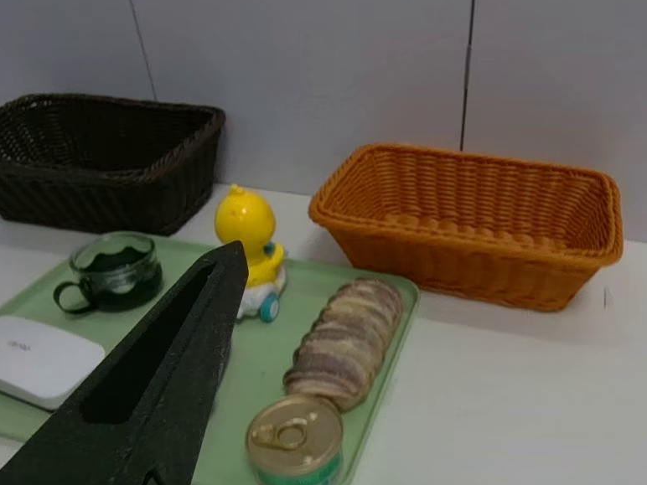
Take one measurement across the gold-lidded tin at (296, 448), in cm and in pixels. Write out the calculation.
Physical size ≈ 6.1 cm
Edge pixels: (246, 448), (340, 448)
Size in the image = 340 - 246 = 94 px
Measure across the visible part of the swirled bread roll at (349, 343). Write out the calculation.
Physical size ≈ 6.3 cm
Edge pixels: (312, 327), (383, 358)
Size in the image = √((383 - 312)² + (358 - 327)²) = 77 px
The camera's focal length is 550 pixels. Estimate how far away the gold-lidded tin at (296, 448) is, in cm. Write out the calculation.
Distance = focal length · physical size / size in the image = 550 · 6.1 / 94 = 35.7 cm
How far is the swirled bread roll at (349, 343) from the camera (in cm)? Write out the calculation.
Distance = focal length · physical size / size in the image = 550 · 6.3 / 77 = 45.0 cm
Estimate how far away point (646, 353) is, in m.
0.496
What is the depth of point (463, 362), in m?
0.481
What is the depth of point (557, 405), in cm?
44.4
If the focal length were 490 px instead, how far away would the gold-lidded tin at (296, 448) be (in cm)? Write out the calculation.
Distance = focal length · physical size / size in the image = 490 · 6.1 / 94 = 31.8 cm
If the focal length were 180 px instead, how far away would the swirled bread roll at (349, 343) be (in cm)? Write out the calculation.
Distance = focal length · physical size / size in the image = 180 · 6.3 / 77 = 14.7 cm
